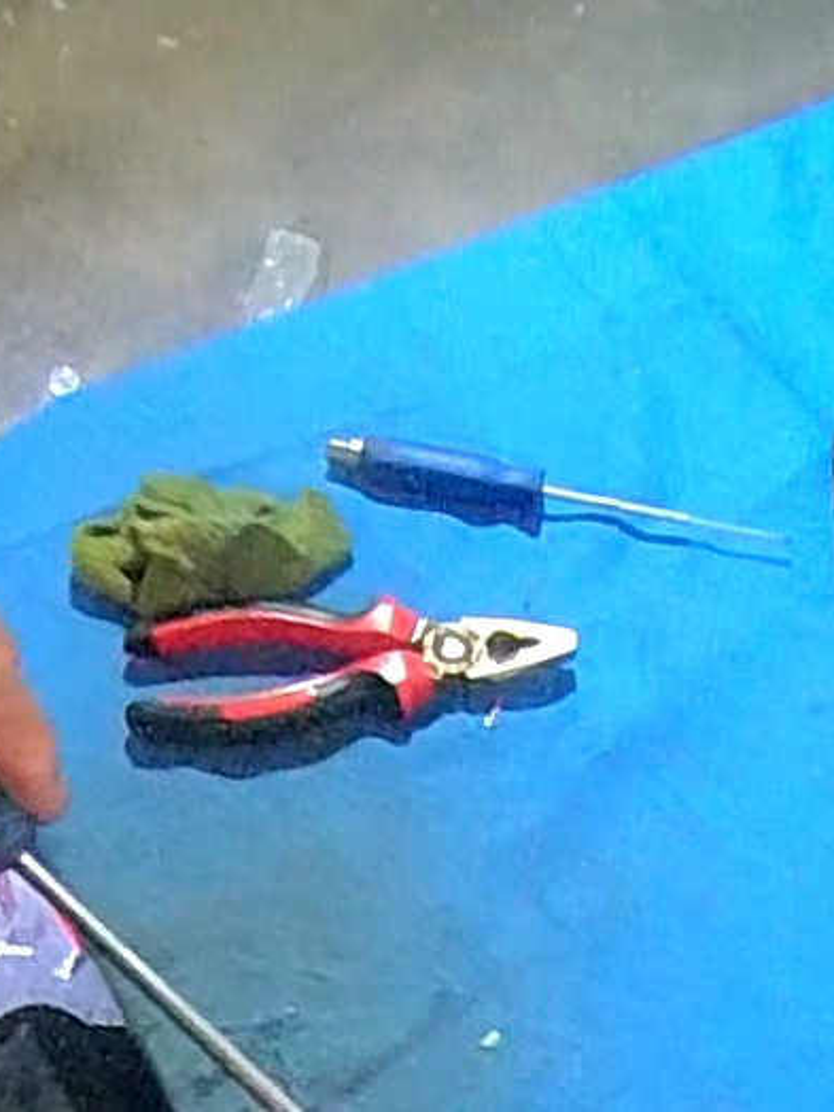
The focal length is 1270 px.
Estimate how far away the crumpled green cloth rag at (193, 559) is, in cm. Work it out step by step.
Endpoints: (69, 570), (347, 527)
True size ≈ 11.1 cm
Apparent size = √((347 − 69)² + (570 − 527)²) = 281 px
Distance from the camera = focal length × true size / apparent size = 1270 × 11.1 / 281 = 50.2 cm
